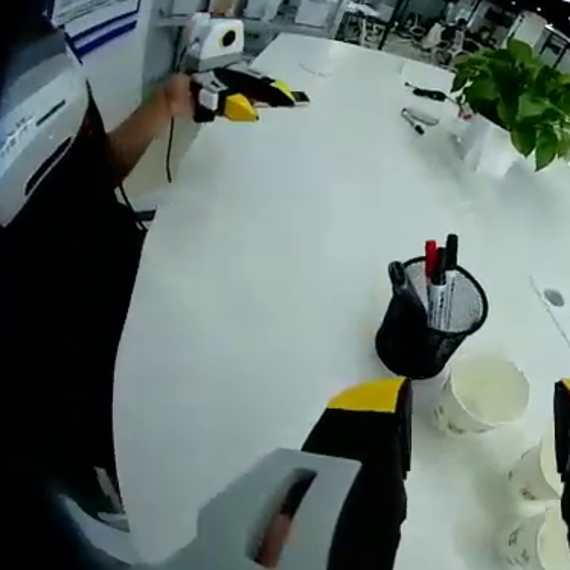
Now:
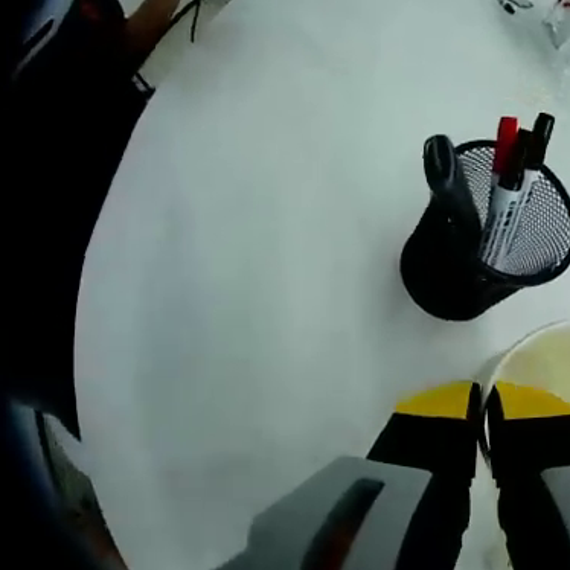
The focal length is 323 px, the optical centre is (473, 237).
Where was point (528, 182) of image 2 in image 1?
[449, 278]
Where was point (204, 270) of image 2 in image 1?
[235, 362]
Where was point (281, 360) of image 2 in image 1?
[306, 418]
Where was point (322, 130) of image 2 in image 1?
[300, 257]
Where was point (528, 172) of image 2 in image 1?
[448, 272]
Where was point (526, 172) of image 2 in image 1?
[447, 273]
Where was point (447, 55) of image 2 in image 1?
[377, 185]
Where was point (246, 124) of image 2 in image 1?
[241, 253]
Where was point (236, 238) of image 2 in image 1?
[255, 338]
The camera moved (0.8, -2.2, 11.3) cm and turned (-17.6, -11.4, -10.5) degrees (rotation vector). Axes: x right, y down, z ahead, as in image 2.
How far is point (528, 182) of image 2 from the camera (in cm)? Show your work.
Match in image 1: (449, 278)
Lens distortion: small
Corrected for the turn = (449, 278) rotated by (17.6, 11.4, 10.5) degrees = (516, 179)
Disparity in x = 516 - 528 = -12 px
Pixels from centre = 516 - 473 = 43 px
Depth = (focal length · move right - pixels from centre · move ahead) / disparity = (323 · 0.8 - 43 · 11.3) / (-12) = (258.4 - 485.9) / (-12) = -227.5 / (-12) = 19.0 cm
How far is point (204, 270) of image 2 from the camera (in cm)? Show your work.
Match in image 1: (235, 362)
Lens distortion: too large to triangulate
Depth ≈ 16.6 cm
